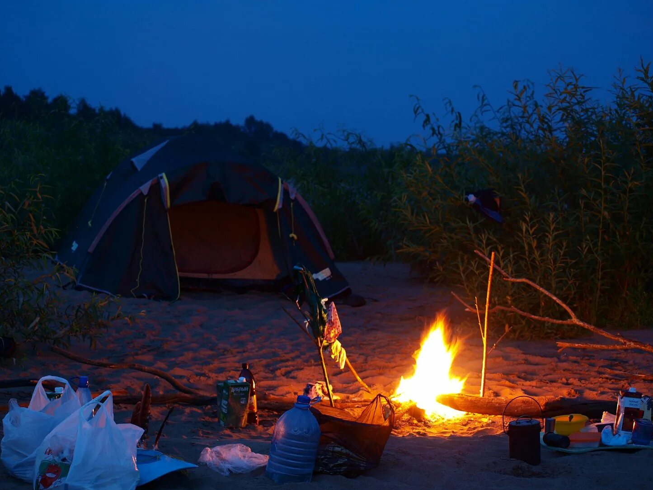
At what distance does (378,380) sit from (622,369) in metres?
1.90

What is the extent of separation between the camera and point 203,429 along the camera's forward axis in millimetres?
3911

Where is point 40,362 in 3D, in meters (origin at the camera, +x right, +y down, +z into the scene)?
(-2.13, 0.87, 5.17)

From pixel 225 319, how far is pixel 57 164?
593 centimetres

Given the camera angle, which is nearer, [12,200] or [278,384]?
[278,384]

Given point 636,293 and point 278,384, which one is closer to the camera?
point 278,384

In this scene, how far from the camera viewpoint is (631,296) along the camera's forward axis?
6.57 m

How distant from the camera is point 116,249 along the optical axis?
26.3ft

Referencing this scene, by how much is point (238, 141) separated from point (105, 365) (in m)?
29.6

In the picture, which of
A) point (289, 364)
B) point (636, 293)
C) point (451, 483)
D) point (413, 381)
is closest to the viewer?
point (451, 483)

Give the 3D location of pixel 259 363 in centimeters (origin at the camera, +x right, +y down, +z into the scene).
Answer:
(-54, 95, 556)

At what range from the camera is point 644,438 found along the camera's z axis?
3429 mm

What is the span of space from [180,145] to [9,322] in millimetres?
4159

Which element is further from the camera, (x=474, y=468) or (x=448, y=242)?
(x=448, y=242)

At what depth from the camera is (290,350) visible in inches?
236

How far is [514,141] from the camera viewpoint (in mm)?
7164

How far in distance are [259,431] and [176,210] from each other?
5445 millimetres

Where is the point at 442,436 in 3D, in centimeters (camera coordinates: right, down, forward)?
(65, 108, 386)

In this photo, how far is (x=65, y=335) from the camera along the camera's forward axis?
5214 mm

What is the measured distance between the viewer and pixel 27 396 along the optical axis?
4234 millimetres

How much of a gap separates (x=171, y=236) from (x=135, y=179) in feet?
2.93

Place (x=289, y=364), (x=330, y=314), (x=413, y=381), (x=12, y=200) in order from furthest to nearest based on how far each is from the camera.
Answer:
(x=12, y=200), (x=289, y=364), (x=413, y=381), (x=330, y=314)

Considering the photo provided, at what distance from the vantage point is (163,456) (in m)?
2.97
